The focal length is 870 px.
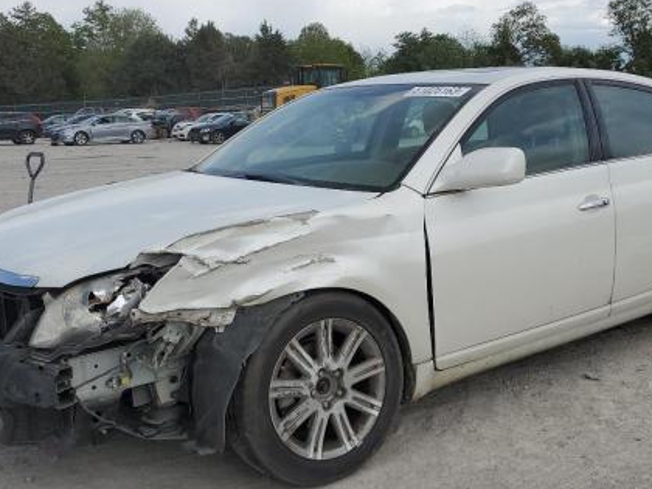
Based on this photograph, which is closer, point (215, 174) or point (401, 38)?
point (215, 174)

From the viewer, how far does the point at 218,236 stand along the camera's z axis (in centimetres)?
329

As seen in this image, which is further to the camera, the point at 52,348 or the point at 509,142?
the point at 509,142

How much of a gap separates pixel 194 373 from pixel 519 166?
161 cm

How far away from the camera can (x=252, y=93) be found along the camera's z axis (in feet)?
187

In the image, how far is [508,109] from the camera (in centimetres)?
418

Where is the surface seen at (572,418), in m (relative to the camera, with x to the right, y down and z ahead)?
(1.17, 0.83, 4.04)

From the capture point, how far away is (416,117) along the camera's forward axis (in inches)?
164

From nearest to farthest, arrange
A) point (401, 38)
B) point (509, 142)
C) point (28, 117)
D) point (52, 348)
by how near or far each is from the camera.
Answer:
point (52, 348), point (509, 142), point (28, 117), point (401, 38)

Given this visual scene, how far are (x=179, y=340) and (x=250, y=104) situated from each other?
2122 inches

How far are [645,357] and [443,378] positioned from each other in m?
1.65

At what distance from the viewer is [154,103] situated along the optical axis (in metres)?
61.6

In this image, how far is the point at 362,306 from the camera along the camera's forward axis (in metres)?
3.48

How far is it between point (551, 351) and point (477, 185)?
1714 millimetres

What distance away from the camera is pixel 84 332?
3.16m

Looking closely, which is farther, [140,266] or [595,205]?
[595,205]

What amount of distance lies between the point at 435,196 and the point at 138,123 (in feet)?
130

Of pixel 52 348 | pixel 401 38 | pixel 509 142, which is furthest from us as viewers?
pixel 401 38

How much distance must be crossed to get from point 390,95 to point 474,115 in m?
0.62

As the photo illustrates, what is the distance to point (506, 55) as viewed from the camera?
6636cm

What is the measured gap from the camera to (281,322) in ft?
10.7

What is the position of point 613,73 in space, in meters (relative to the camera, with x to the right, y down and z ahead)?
(1.66, -0.99, 4.90)

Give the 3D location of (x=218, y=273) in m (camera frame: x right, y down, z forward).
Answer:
(-0.39, 0.11, 3.19)
